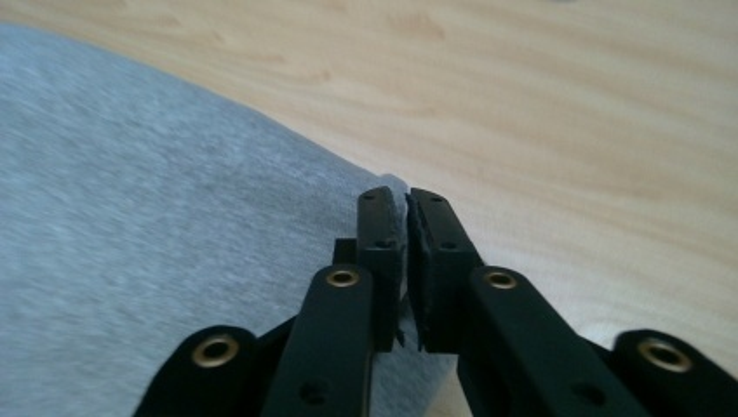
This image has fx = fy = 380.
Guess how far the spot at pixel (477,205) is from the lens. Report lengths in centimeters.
Approximately 17.6cm.
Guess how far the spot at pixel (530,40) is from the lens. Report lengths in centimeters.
Approximately 22.9cm.
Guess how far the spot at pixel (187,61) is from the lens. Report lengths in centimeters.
Approximately 23.0cm.
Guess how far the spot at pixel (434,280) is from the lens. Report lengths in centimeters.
Approximately 7.9cm.
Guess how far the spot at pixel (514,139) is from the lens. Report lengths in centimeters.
Approximately 19.3cm.
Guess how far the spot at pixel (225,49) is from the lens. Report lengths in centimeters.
Approximately 23.4cm.
